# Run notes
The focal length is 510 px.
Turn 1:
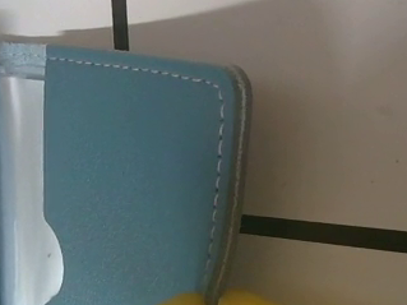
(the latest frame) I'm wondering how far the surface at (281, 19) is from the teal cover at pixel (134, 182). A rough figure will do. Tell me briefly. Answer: About 42 mm, straight-line.
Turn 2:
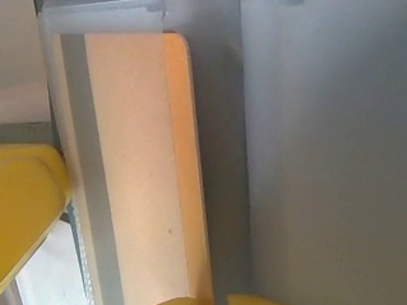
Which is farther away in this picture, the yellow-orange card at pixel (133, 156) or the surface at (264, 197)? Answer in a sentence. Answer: The yellow-orange card at pixel (133, 156) sits farther back.
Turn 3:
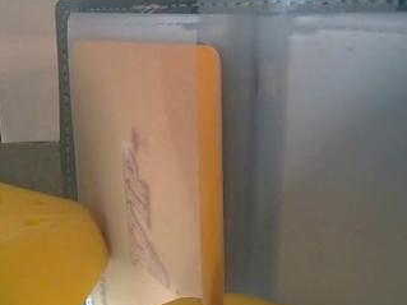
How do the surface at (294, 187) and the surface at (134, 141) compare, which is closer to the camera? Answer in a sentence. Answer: The surface at (294, 187) is closer to the camera.
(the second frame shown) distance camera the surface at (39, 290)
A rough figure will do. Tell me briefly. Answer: About 223 mm.
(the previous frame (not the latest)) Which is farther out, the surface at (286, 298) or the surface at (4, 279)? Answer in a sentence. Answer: The surface at (4, 279) is farther.
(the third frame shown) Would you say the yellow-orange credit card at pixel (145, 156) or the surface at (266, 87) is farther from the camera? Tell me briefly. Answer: Farther: the yellow-orange credit card at pixel (145, 156)
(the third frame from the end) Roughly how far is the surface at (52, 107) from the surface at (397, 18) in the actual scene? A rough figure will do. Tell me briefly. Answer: Around 72 mm.
